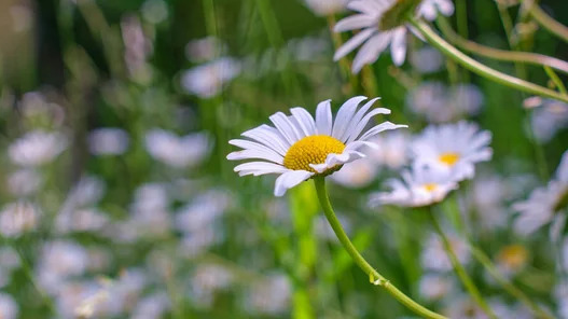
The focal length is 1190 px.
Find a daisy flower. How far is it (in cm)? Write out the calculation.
Position in the image: (308, 141)
Opposite edges: (235, 167), (405, 126)
Size in pixels = √((405 − 235)² + (167 − 126)²) = 175 px
True size ≈ 5.0 cm
Depth = focal length × true size / size in pixels = 1190 × 5.0 / 175 = 34.0 cm
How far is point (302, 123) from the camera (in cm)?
35.0
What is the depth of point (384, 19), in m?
0.399
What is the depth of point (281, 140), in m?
0.345
